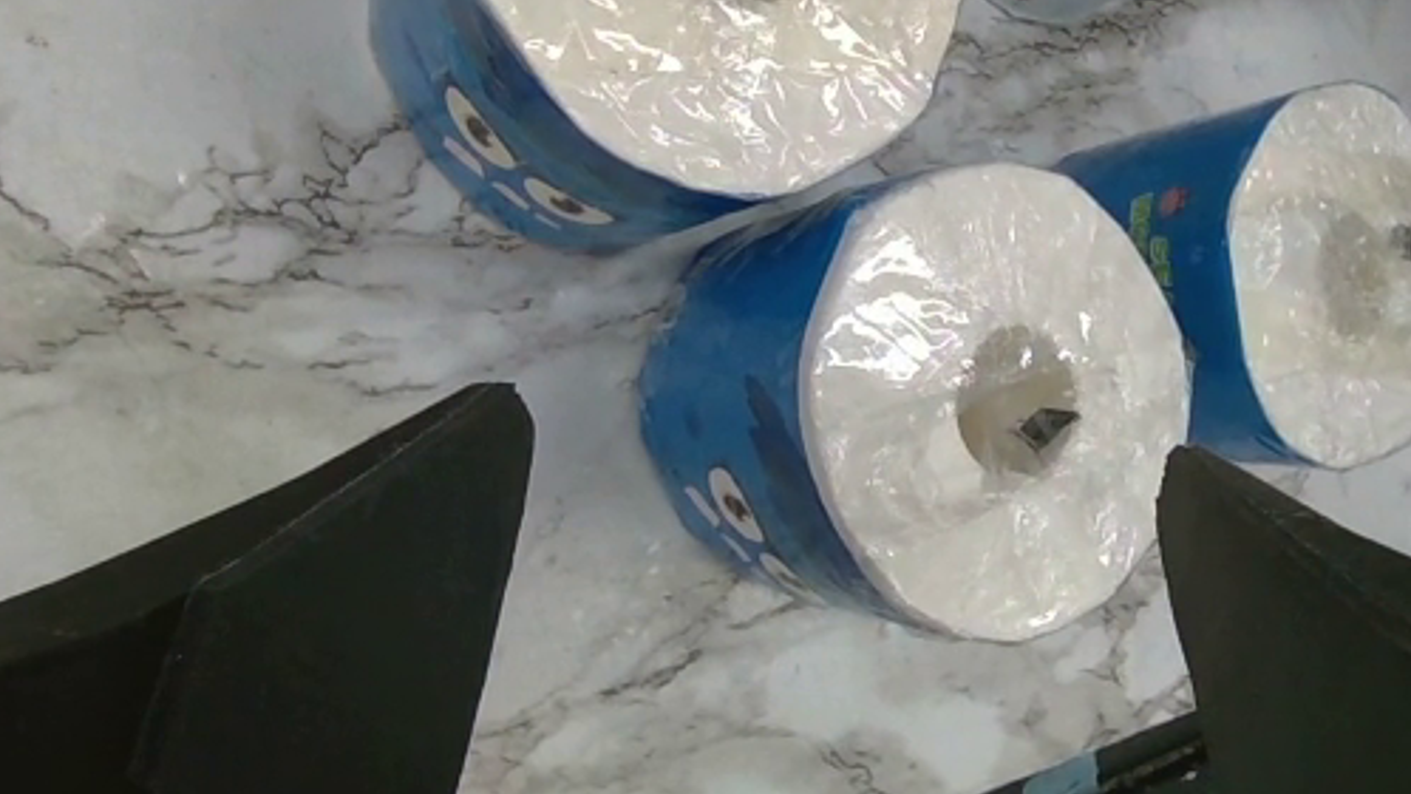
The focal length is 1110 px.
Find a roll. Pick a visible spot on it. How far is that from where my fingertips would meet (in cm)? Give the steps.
Where the fingertips would meet: pixel (826, 477), depth ≈ 14.9 cm
Roll: pixel (913, 387), depth ≈ 23.7 cm
Forward = object depth - fingertip depth = 23.7 - 14.9 = 8.8 cm
Right of the fingertips ≈ 1.5 cm
Down from the fingertips ≈ -0.8 cm
Total distance = sqrt(forward^2 + right^2 + down^2) = sqrt(8.8^2 + 1.5^2 + (-0.8)^2) = 9.0 cm
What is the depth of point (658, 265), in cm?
31.7
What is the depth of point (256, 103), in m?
0.265
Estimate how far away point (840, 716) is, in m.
0.342
